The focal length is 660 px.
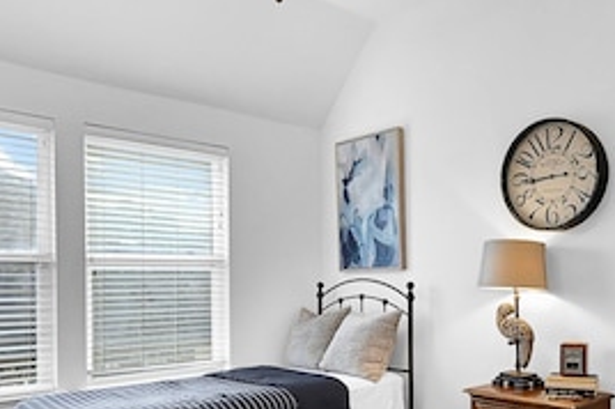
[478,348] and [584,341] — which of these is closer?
[584,341]

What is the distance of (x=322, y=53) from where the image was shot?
16.0 feet

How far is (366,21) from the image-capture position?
4825mm

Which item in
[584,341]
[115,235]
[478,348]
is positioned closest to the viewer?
[584,341]

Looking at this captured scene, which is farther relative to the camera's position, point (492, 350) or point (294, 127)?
point (294, 127)

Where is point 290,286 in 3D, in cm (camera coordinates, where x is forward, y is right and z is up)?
(514, -10, -64)

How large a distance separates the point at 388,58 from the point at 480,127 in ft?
3.43

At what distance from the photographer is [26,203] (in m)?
4.24

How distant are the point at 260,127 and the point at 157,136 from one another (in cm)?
79

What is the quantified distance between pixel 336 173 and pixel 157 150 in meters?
1.28

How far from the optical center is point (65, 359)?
166 inches

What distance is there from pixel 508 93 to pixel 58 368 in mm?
3127

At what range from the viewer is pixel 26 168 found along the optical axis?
425 centimetres

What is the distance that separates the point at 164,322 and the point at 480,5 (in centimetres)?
292

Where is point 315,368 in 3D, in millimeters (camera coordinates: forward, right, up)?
(4375, 73, -1108)

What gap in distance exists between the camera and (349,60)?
16.4ft

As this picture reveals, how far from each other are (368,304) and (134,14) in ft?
7.70

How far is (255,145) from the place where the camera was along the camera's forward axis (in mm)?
5122

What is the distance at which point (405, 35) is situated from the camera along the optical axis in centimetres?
460

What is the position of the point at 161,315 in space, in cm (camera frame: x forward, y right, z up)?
(467, -95, -78)

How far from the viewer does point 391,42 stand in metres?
4.72

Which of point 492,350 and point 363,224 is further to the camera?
point 363,224

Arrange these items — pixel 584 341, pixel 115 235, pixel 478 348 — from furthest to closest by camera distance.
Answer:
pixel 115 235 → pixel 478 348 → pixel 584 341
